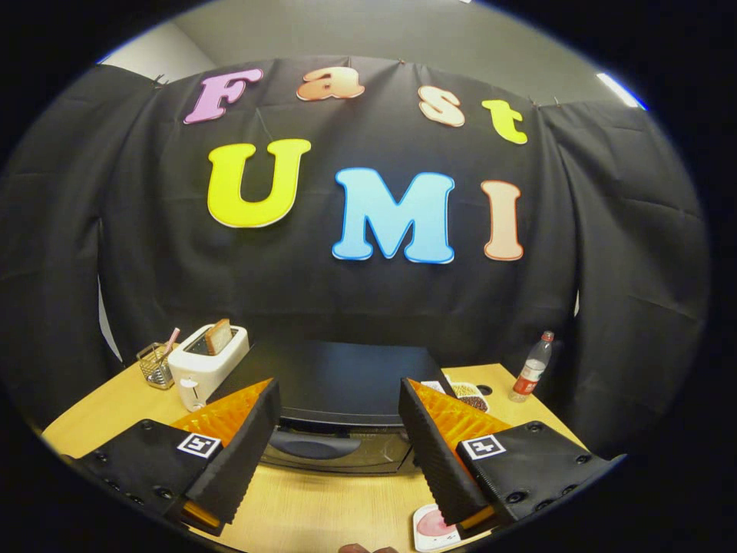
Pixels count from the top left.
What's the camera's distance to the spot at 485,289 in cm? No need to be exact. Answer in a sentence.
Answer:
From the viewpoint of this photo, the spot at 485,289 is 73 cm away.
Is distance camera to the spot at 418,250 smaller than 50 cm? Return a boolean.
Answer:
False
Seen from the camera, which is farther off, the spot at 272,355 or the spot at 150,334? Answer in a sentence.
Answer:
For the spot at 272,355 versus the spot at 150,334, the deeper object is the spot at 150,334.
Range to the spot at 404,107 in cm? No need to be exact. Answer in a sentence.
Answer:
The camera's distance to the spot at 404,107 comes out to 62 cm.
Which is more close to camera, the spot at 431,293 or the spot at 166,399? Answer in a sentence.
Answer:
Of the two, the spot at 431,293 and the spot at 166,399, the one nearest the camera is the spot at 166,399.
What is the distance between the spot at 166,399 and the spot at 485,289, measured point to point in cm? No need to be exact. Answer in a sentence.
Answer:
A string stretched from the spot at 166,399 to the spot at 485,289 would measure 95 cm.
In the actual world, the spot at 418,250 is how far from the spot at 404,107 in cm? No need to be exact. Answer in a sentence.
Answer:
From the spot at 418,250 to the spot at 404,107 it is 56 cm.
